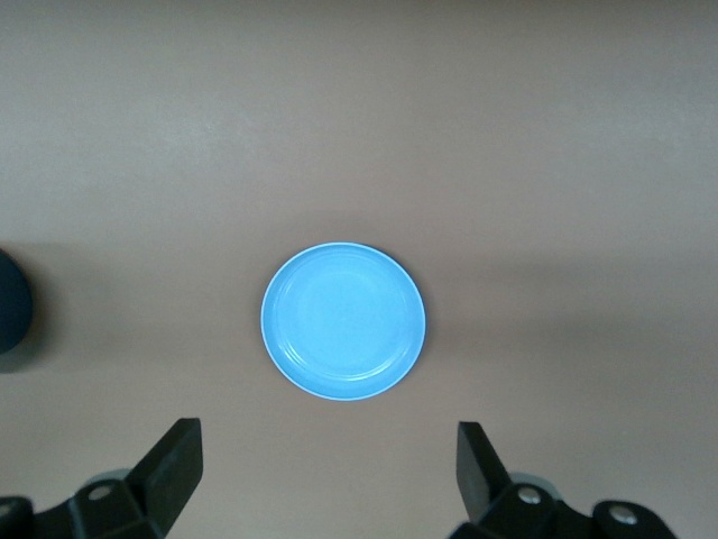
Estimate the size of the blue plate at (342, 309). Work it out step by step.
True size ≈ 19.7 cm
Opposite edges: (261, 321), (424, 321)
Apparent size = 424 − 261 = 163 px
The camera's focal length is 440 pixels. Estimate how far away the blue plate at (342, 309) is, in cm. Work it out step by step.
Depth = focal length × true size / apparent size = 440 × 19.7 / 163 = 53.2 cm
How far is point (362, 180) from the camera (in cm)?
51.3
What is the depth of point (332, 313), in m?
0.541
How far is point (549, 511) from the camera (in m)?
0.099
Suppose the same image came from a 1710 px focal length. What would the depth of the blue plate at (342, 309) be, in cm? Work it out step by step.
Depth = focal length × true size / apparent size = 1710 × 19.7 / 163 = 206.7 cm
